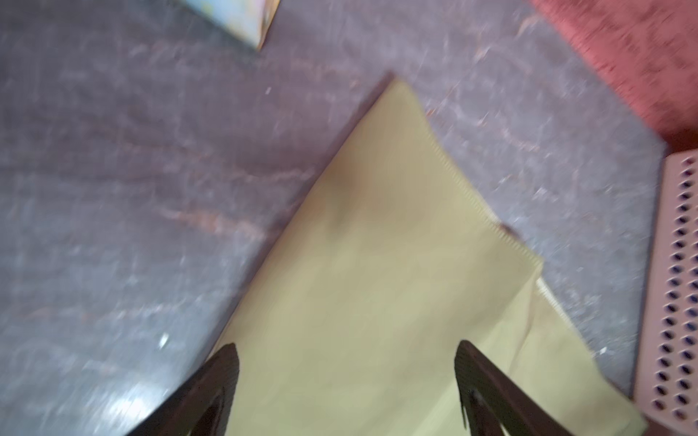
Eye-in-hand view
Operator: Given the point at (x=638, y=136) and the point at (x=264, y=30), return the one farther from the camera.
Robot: The point at (x=638, y=136) is further away.
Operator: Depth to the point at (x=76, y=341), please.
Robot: Close to 12.2 centimeters.
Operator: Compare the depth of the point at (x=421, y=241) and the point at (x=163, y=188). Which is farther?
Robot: The point at (x=421, y=241) is deeper.
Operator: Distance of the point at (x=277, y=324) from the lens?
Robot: Depth: 15.6 centimeters.
